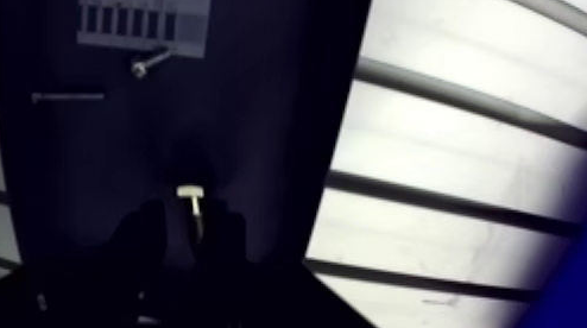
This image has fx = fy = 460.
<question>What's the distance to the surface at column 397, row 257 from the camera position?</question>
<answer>21.8 cm</answer>
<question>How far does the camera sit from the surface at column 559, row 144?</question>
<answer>18.8 cm</answer>
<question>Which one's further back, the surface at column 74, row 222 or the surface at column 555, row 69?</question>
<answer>The surface at column 74, row 222</answer>
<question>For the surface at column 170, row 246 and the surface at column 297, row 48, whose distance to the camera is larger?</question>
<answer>The surface at column 170, row 246</answer>
